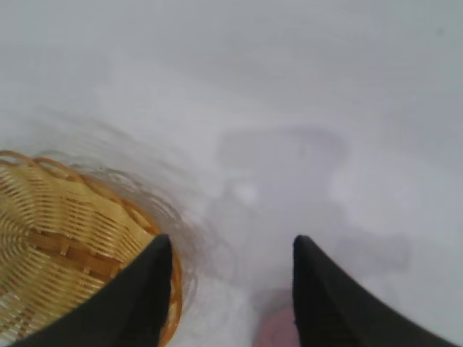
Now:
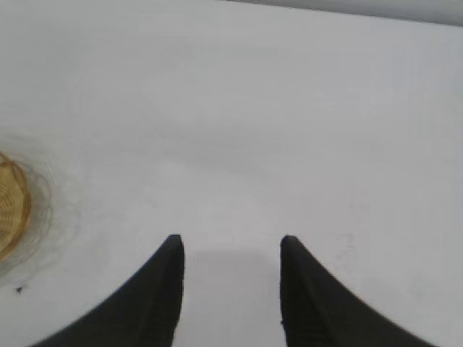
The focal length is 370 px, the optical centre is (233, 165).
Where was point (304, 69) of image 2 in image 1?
out of view
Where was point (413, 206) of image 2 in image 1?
out of view
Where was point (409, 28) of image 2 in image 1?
out of view
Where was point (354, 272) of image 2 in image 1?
out of view
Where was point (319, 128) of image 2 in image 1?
out of view
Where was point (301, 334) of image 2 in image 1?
on the gripper
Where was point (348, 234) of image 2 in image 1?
out of view
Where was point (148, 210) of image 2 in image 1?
hidden
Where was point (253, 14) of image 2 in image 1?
out of view
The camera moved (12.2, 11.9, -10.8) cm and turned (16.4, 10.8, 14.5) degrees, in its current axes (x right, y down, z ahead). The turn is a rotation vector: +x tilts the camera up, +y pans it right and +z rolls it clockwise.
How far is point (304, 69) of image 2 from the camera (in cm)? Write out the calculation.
Same point in image 1: out of view, so can't triangulate
Depth ≈ 39.8 cm
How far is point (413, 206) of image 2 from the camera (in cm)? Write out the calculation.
Same point in image 1: out of view, so can't triangulate
Depth ≈ 35.2 cm
